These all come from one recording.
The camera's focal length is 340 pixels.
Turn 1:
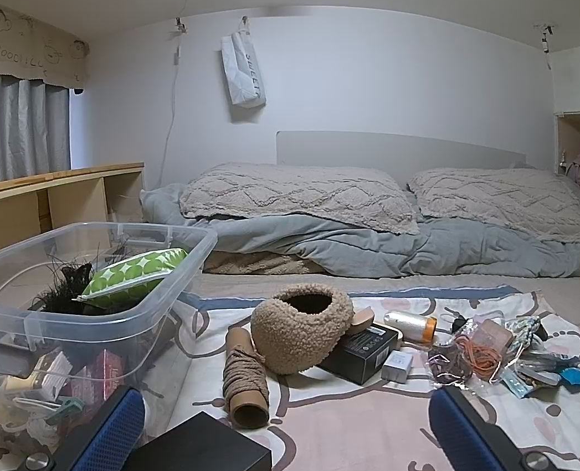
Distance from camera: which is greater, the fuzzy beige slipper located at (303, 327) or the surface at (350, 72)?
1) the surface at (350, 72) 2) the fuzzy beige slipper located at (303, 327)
1)
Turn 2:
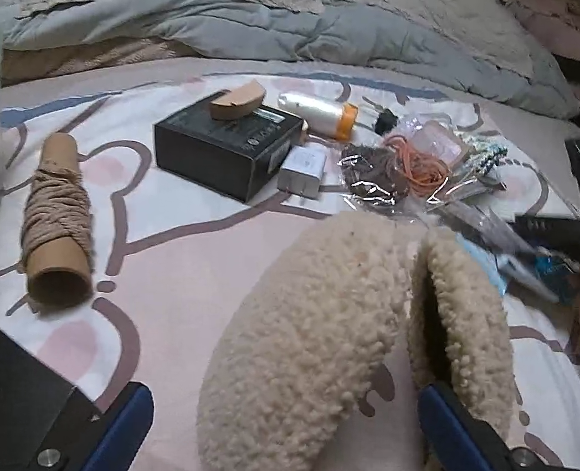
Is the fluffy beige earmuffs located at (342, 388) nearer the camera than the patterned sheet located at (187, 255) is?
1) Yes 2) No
1)
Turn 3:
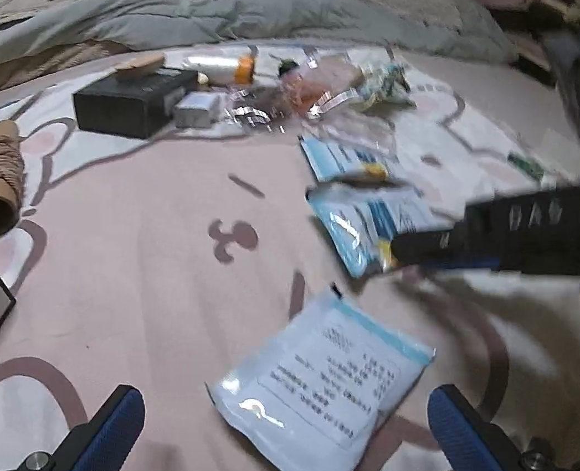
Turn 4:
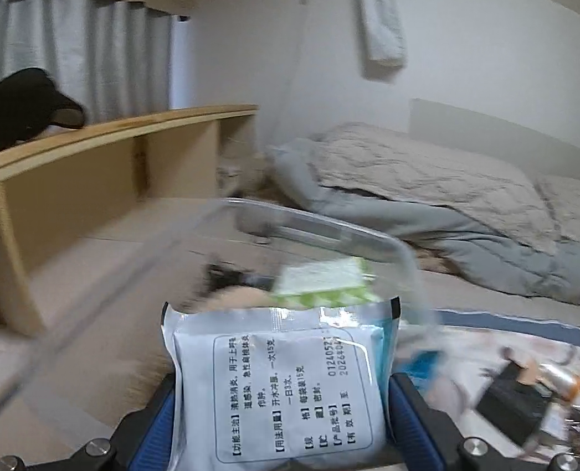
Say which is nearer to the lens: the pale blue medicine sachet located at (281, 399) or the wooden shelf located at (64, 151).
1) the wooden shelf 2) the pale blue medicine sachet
2)
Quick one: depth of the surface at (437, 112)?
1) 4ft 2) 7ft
1)
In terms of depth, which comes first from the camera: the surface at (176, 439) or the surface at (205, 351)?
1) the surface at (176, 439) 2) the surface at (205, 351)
1)
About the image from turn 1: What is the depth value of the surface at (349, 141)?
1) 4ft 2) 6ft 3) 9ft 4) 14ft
1)
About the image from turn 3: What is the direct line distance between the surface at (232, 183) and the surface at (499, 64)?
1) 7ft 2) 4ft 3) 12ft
2)
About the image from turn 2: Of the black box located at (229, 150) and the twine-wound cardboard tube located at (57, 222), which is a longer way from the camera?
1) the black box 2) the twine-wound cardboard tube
1)
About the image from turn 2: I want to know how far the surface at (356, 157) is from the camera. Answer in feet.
1ft
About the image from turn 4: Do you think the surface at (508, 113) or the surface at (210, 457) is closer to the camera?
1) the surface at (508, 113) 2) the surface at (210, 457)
2)
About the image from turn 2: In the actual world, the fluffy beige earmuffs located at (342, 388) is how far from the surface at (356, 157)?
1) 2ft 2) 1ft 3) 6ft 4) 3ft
2)
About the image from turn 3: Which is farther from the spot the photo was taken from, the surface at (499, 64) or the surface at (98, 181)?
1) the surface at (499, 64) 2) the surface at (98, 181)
1)
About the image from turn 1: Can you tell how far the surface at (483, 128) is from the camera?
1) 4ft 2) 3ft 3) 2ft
1)
